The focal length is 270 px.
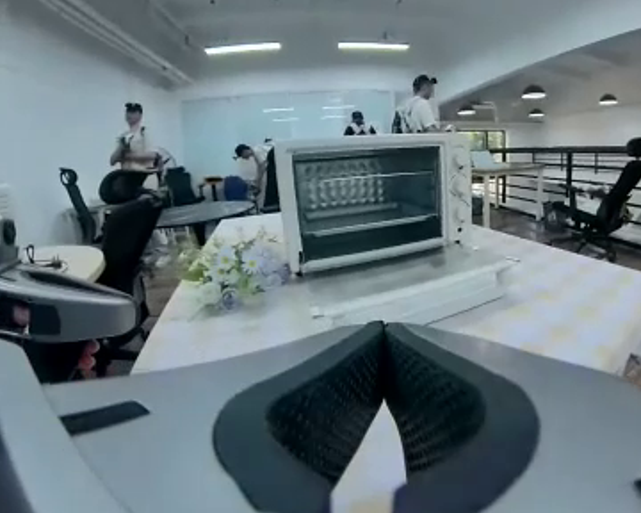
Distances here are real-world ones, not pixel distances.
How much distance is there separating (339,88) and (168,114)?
3.410 metres

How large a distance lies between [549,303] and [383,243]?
331 mm

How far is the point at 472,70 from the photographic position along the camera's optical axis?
3.292 metres

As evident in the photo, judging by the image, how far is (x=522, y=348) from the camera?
26.9cm

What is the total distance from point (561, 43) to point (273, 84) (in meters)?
4.691

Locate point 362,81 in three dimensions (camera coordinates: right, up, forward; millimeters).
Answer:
(671, 3256, 4308)

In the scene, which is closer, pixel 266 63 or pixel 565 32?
pixel 565 32

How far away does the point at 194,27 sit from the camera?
383.0cm

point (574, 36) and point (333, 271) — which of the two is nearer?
point (333, 271)

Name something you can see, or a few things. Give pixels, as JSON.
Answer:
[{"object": "oven", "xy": [362, 196]}]

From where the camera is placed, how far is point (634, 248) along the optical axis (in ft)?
4.631

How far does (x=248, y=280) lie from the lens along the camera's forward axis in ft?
1.559

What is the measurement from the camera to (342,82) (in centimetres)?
433.6

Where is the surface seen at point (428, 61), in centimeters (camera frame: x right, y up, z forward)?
(198.8, 377.3, 405.1)

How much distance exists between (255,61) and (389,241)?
5300mm

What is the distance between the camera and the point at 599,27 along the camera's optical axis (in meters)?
1.133

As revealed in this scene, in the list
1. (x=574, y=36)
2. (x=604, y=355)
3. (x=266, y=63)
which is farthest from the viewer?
(x=266, y=63)

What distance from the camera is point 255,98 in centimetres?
449.8
